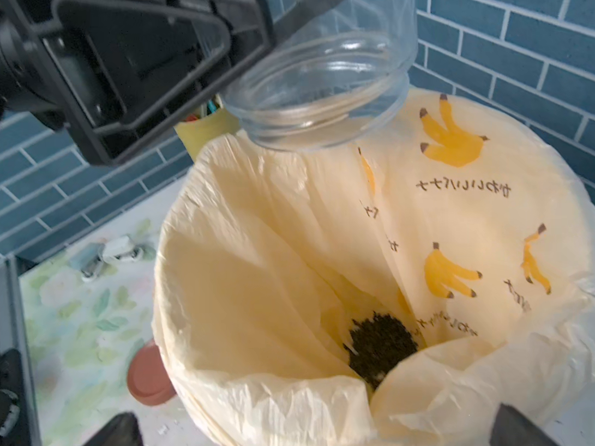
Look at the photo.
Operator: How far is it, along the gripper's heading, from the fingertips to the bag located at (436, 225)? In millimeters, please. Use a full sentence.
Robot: The remaining forward travel before the fingers are even with the bag located at (436, 225) is 237 millimeters.
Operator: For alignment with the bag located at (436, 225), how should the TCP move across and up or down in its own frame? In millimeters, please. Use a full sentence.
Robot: Aligning the claw with the bag located at (436, 225) in gripper coordinates takes 118 millimeters to the right and 70 millimeters down.
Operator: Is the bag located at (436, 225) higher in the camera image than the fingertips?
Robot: Yes.
